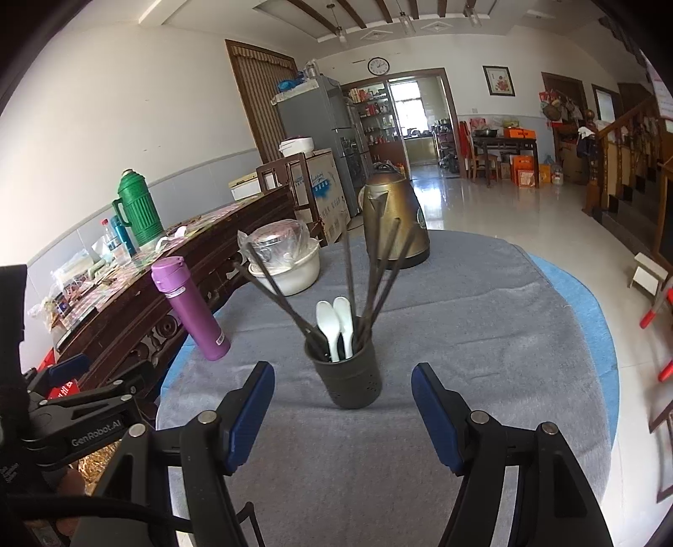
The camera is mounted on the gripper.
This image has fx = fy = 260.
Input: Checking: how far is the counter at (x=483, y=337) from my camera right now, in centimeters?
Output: 35.2 cm
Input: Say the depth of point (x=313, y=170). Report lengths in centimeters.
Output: 200.8 cm
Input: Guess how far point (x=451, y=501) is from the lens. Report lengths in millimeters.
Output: 183 mm
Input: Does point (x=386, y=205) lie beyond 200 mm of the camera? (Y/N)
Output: Y
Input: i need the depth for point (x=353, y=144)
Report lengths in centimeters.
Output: 295.5 cm
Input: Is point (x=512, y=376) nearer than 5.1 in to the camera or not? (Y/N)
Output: N
